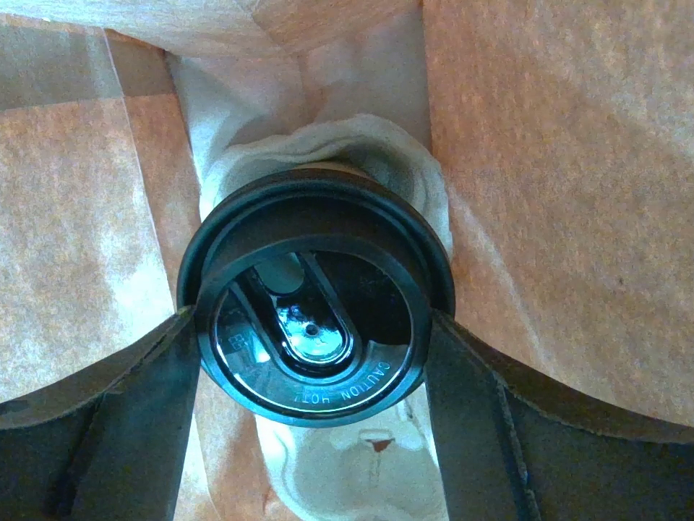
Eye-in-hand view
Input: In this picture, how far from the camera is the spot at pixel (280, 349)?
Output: approximately 14.2 cm
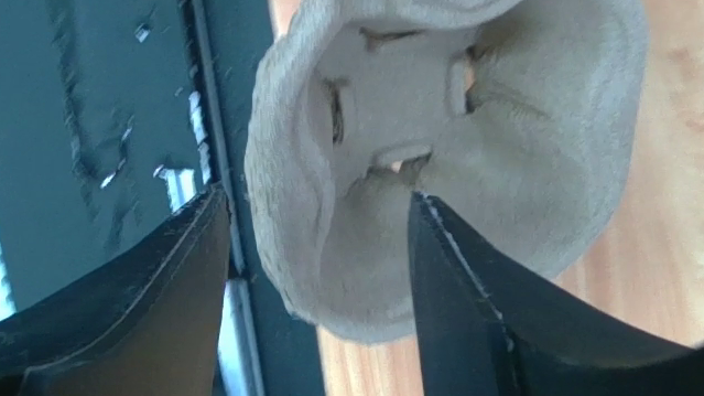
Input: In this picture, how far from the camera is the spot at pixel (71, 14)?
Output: approximately 30.6 cm
